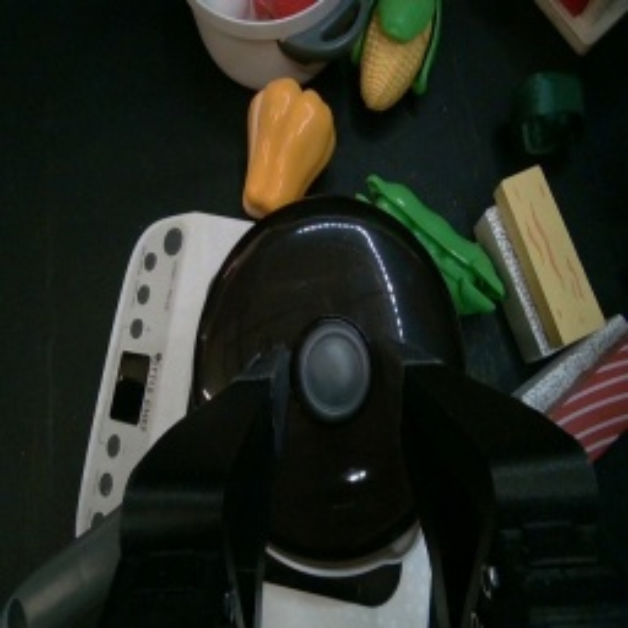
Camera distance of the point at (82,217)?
It's about 25.0 cm away.
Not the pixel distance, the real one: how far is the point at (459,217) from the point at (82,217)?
Best guess: 24.7 cm.
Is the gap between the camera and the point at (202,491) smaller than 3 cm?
no
